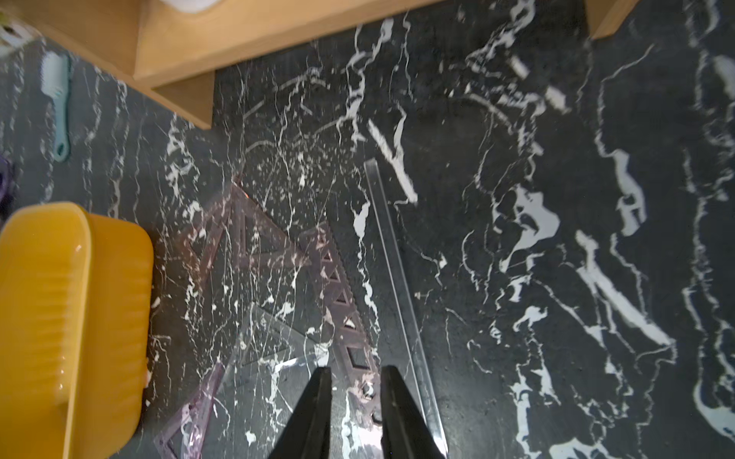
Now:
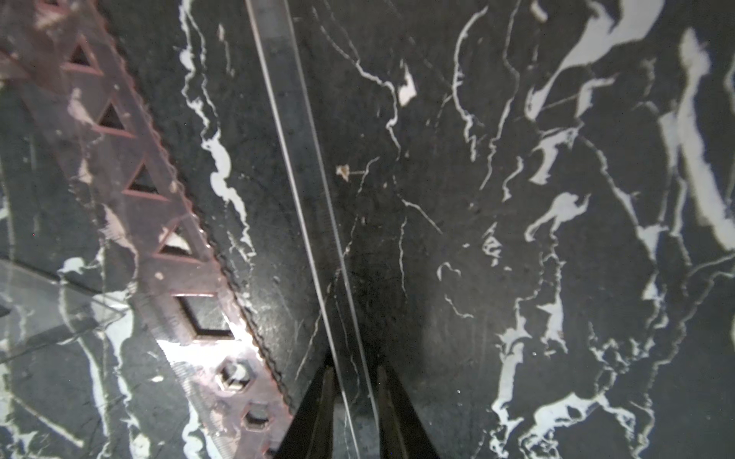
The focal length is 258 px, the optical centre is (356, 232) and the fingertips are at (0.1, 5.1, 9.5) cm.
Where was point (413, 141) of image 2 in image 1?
[447, 282]
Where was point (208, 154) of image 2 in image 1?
[364, 288]
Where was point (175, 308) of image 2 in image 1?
[346, 353]
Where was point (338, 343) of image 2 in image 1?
[418, 379]
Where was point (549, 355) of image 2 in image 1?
[548, 405]
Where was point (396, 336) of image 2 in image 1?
[448, 379]
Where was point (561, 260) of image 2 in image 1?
[539, 343]
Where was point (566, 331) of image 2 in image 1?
[556, 389]
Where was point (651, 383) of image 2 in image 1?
[639, 440]
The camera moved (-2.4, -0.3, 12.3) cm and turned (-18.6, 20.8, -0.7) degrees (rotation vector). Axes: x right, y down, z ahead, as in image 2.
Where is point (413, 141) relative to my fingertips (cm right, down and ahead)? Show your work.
In image 1: (447, 282)
Lens distortion: small
Corrected for the turn = (447, 282) rotated by (18.6, -20.8, 0.7) degrees = (349, 197)
Parallax in x = 349 - 413 = -64 px
Pixels from centre = 349 - 356 = -7 px
Depth = (focal length × move right - pixels from centre × move ahead) / parallax = (258 × (-2.4) - (-7) × 12.3) / (-64) = (-619.2 - (-86.1)) / (-64) = -533.1 / (-64) = 8.3 cm
Right of the camera = (x - centre x) × depth / focal length = (413 - 356) × 8.3 / 258 = 1.8 cm
Down from the camera = (y - centre y) × depth / focal length = (141 - 232) × 8.3 / 258 = -2.9 cm
From the fingertips = (right, down, depth) - fingertips = (1.8, -2.9, 8.3) - (0.1, 5.1, 9.5) = (1.7, -8.0, -1.2) cm
Would closing now pinch that exact spot? no
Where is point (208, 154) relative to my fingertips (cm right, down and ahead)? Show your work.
In image 1: (364, 288)
Lens distortion: small
Corrected for the turn = (364, 288) rotated by (18.6, -20.8, 0.7) degrees = (267, 203)
Parallax in x = 267 - 208 = 59 px
Pixels from centre = 267 - 356 = -89 px
Depth = (focal length × move right - pixels from centre × move ahead) / parallax = (258 × (-2.4) - (-89) × 12.3) / 59 = (-619.2 - (-1094.7)) / 59 = 475.5 / 59 = 8.1 cm
Right of the camera = (x - centre x) × depth / focal length = (208 - 356) × 8.1 / 258 = -4.6 cm
Down from the camera = (y - centre y) × depth / focal length = (154 - 232) × 8.1 / 258 = -2.4 cm
From the fingertips = (right, down, depth) - fingertips = (-4.6, -2.4, 8.1) - (0.1, 5.1, 9.5) = (-4.7, -7.5, -1.4) cm
Would closing now pinch that exact spot? no
